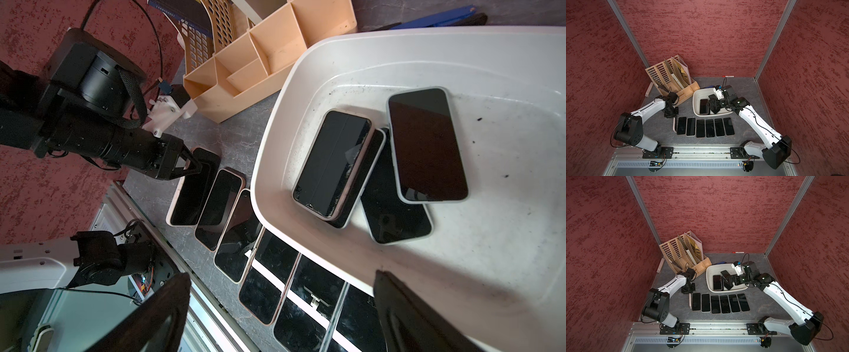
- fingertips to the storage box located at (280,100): left: 1 mm, up: 46 mm and forward: 260 mm
